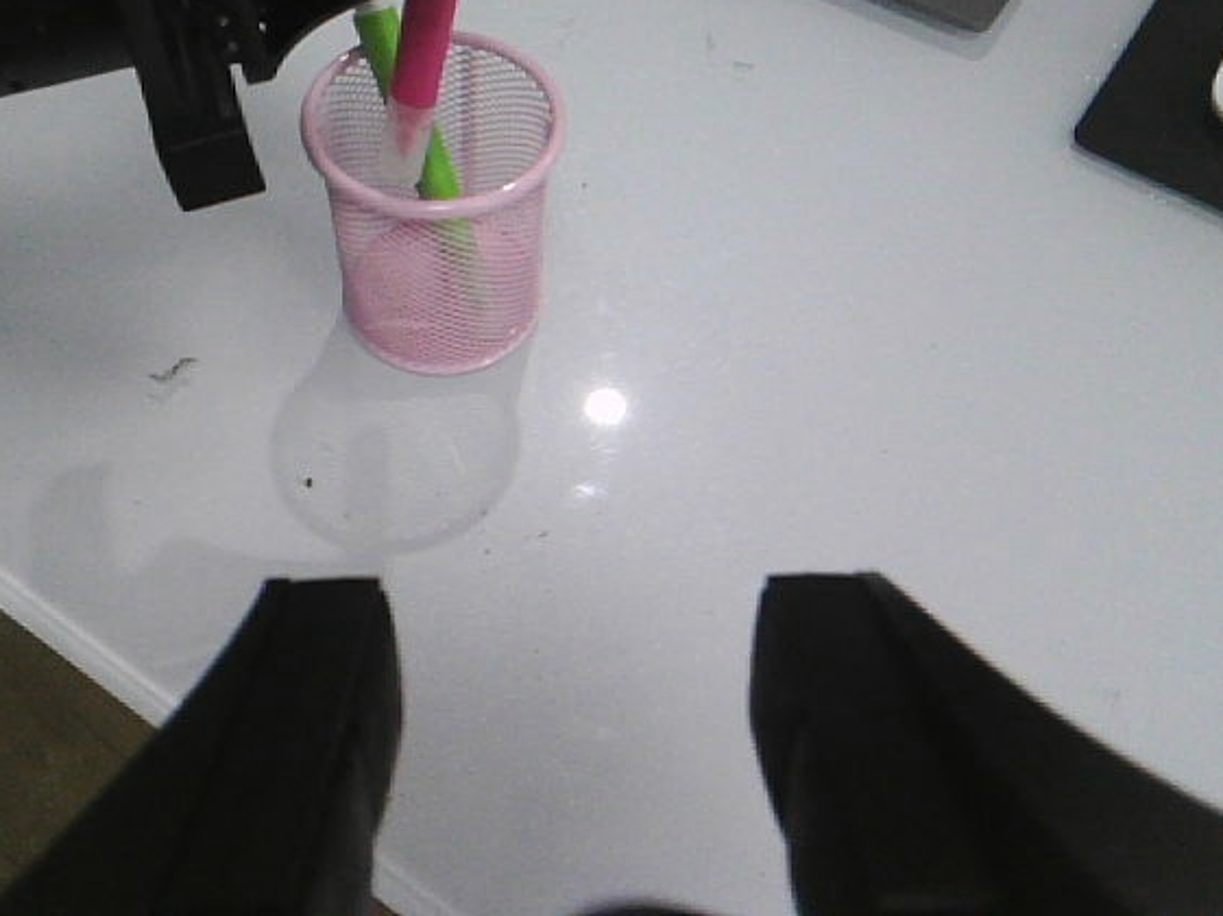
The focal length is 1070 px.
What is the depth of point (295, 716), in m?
0.09
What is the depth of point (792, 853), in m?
0.10
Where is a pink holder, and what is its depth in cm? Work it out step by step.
Pixel: (441, 273)
Edge pixels: (333, 222), (544, 189)
Size in the image = √((544 - 333)² + (222 - 189)²) = 214 px
Physical size ≈ 7.3 cm
Distance = focal length × physical size / size in the image = 1070 × 7.3 / 214 = 36.5 cm
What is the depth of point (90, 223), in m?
0.46
